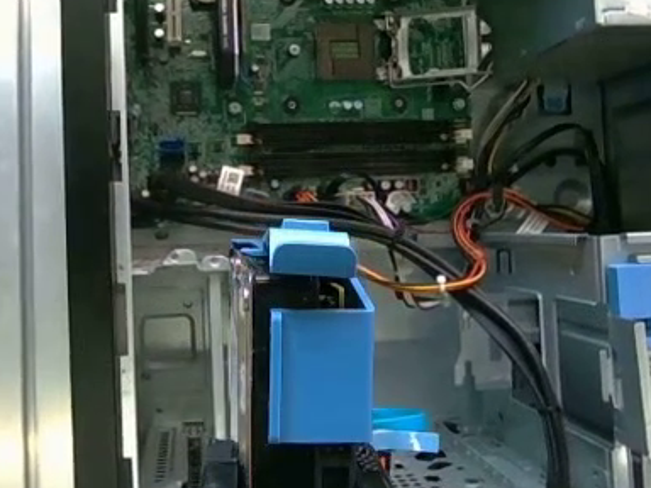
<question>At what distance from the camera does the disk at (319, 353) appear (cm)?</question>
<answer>12.6 centimeters</answer>
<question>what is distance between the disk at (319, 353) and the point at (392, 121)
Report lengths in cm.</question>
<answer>35.6 centimeters</answer>
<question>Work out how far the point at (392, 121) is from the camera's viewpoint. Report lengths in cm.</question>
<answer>46.3 centimeters</answer>
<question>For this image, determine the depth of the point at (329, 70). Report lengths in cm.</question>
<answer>45.4 centimeters</answer>
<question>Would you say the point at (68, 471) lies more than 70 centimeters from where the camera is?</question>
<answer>no</answer>
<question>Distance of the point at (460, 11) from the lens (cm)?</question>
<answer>45.1 centimeters</answer>
